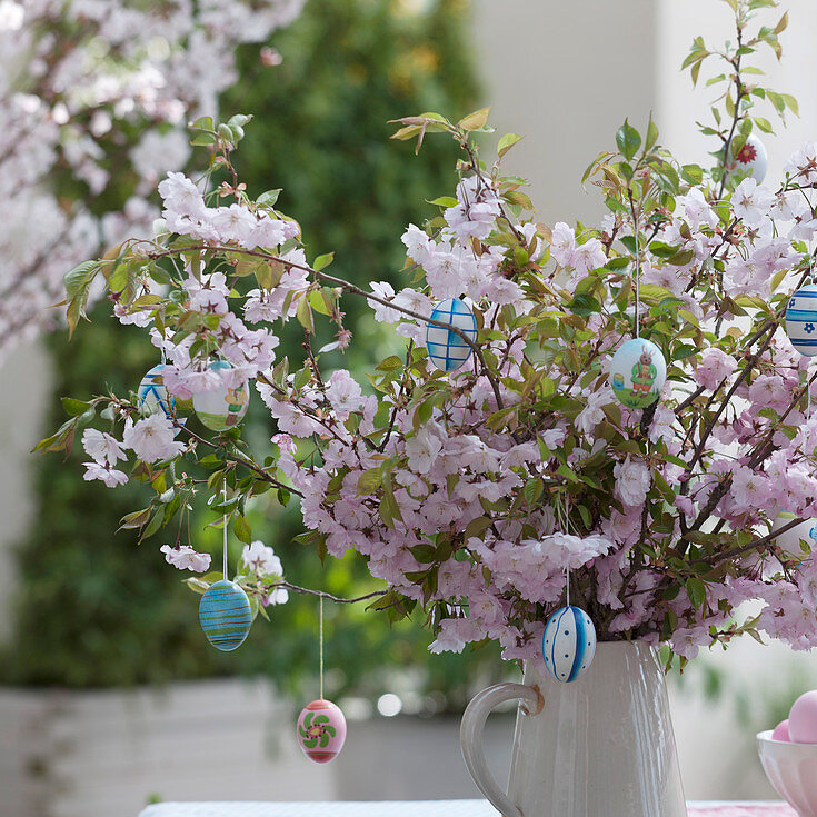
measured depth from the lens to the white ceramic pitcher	5 feet.
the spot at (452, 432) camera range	5 feet.
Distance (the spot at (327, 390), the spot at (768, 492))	1 foot.
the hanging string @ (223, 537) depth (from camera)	6 feet.
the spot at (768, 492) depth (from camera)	5 feet.
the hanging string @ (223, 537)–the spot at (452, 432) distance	1 foot.
